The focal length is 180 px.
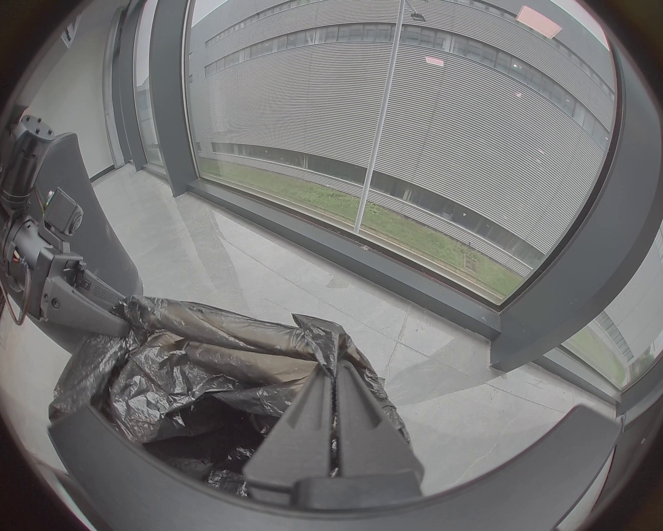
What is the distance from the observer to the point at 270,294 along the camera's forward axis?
1.330 feet

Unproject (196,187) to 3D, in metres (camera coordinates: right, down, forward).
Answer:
(-0.659, -0.388, 0.711)

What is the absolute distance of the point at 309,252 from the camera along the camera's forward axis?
0.517 meters

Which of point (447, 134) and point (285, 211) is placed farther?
point (285, 211)

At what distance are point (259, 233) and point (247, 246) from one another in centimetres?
6.8

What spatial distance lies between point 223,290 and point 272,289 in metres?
0.124

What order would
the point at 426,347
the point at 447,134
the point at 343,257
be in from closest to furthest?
the point at 447,134 < the point at 426,347 < the point at 343,257

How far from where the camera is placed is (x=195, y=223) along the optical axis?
57.6 centimetres

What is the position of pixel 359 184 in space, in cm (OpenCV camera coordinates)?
(7.0, -20.3, 41.6)

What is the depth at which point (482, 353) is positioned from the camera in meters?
0.331

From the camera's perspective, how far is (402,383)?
29.3 centimetres

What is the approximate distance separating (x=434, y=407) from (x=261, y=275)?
0.488 meters

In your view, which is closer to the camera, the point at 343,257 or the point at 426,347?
the point at 426,347

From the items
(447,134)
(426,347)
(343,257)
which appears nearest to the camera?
(447,134)

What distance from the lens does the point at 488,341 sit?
1.156 feet

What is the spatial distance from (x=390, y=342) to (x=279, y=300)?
25.8 cm

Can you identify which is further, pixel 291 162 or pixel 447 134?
pixel 291 162

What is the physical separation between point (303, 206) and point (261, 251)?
7.49 inches

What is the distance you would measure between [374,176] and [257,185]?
0.437 meters

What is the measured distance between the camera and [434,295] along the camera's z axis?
39.6 centimetres

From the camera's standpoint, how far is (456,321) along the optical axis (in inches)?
15.07

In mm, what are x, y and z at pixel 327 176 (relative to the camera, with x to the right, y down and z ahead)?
(-9, -239, 445)

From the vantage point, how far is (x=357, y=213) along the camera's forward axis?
18.30 inches
